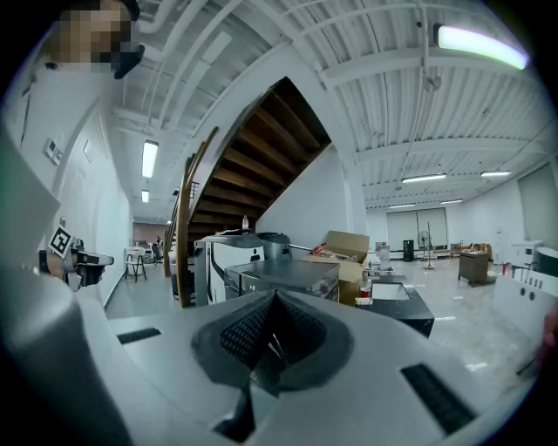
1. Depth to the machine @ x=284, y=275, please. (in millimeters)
around 630 millimeters
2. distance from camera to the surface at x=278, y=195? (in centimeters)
around 222.8 centimeters
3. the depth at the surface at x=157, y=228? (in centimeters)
around 406.8 centimeters
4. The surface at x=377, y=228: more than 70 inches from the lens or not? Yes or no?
yes
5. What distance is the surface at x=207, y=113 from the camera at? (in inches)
around 39.8 inches
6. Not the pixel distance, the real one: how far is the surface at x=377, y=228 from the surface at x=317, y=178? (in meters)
around 3.803 meters
